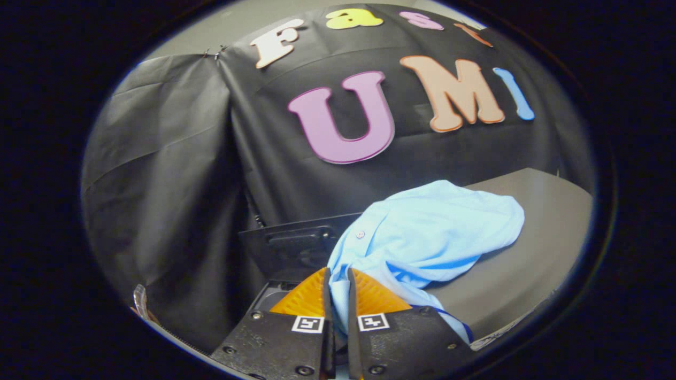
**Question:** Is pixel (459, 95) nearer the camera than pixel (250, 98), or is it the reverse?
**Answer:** pixel (459, 95)

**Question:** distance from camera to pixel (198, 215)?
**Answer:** 37.8 centimetres

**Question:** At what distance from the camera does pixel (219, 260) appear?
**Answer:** 39.9 centimetres

